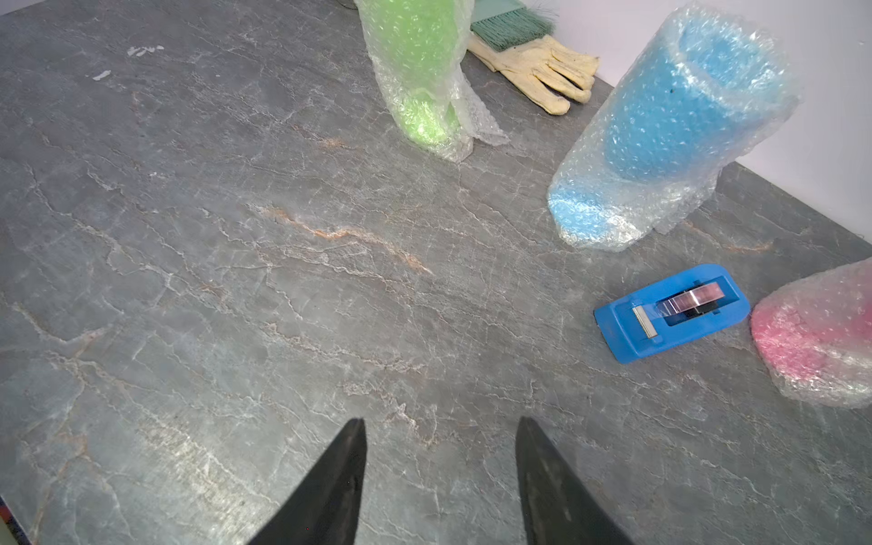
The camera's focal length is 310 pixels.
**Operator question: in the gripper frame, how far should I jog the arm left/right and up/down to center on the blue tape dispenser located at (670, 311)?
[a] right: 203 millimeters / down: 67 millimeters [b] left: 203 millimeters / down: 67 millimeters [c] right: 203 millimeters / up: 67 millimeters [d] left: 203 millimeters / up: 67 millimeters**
a

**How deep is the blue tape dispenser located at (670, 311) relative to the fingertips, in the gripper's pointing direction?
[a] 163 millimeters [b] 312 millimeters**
a

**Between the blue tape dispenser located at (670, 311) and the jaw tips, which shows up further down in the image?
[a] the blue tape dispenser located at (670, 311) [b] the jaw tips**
b

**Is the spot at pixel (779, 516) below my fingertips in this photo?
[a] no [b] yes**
b

